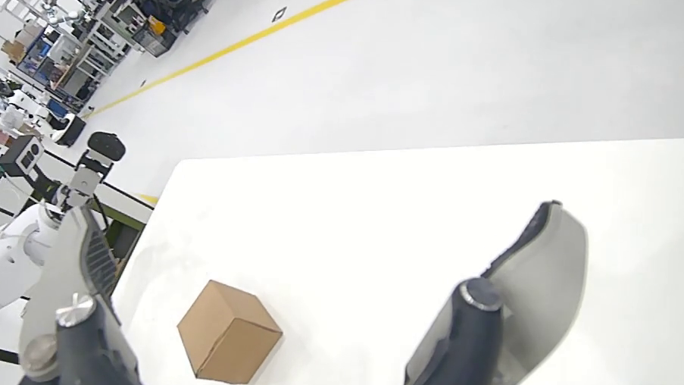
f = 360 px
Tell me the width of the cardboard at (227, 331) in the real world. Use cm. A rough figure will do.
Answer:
~11cm
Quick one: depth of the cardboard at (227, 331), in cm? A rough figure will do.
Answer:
~41cm
